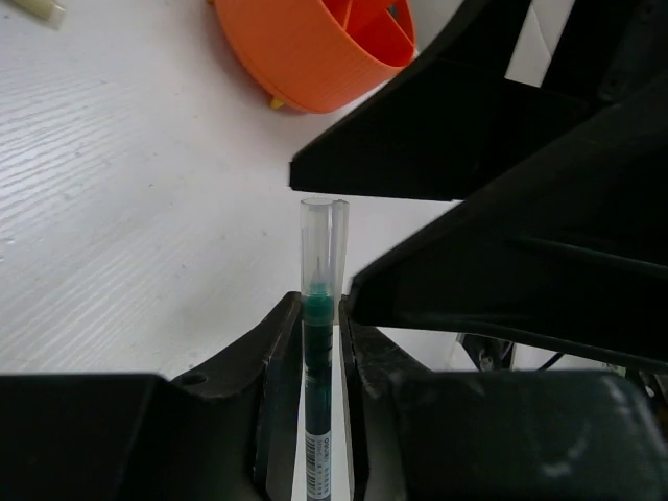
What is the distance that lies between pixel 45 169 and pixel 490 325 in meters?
0.216

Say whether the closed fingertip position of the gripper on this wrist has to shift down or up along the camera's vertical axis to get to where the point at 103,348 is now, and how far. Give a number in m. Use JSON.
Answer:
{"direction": "down", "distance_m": 0.029}

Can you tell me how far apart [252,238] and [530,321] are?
21.9 cm

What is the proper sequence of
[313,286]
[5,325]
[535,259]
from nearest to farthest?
1. [535,259]
2. [313,286]
3. [5,325]

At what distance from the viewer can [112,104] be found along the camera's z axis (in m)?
0.233

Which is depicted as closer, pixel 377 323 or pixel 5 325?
pixel 377 323

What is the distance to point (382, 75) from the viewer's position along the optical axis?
296mm

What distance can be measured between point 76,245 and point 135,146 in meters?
0.070

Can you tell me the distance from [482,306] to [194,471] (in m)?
0.068

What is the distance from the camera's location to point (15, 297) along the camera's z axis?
0.585 feet

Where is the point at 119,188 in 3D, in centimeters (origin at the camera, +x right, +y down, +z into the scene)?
(-12.0, -3.8, 22.4)

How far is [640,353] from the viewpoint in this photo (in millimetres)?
92

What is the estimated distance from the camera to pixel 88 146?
217mm

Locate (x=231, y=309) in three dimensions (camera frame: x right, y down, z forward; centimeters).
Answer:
(-6.7, 3.3, 25.7)

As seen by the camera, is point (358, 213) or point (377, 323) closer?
point (377, 323)

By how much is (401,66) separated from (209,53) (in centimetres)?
14.7

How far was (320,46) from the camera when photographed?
0.860 feet

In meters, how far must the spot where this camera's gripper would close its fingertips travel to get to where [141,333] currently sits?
0.119

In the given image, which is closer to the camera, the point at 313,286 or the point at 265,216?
the point at 313,286

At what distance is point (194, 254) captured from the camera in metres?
0.248

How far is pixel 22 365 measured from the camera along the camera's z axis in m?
0.174

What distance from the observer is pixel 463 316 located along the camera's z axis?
0.298 ft

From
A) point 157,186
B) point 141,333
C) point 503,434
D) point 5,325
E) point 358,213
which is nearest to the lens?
point 503,434

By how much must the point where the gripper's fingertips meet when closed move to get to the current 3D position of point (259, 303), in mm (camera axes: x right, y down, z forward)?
(-46, 15, 125)

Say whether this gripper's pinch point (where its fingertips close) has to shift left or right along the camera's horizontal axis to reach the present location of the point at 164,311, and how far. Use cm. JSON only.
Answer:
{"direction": "left", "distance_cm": 9.0}

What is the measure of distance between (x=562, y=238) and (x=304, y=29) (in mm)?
231

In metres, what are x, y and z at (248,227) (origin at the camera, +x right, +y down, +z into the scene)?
(-0.061, -0.020, 0.284)
